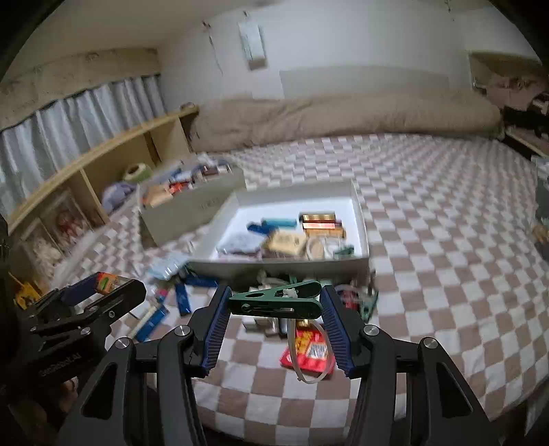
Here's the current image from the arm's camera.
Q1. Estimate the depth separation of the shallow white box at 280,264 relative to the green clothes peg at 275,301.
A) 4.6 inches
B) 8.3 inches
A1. B)

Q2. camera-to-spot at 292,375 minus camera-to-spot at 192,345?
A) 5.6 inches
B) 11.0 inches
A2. A)

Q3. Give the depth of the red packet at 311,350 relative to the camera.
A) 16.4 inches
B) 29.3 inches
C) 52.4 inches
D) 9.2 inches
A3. D)

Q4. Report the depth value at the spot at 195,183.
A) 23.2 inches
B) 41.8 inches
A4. A)

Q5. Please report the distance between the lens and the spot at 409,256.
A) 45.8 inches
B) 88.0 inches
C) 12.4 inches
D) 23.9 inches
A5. C)

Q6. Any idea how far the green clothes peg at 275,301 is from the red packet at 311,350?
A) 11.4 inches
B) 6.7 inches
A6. B)

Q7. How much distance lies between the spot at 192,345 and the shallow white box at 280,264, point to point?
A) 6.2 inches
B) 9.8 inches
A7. B)

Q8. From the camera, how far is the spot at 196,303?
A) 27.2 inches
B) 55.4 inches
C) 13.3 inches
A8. C)

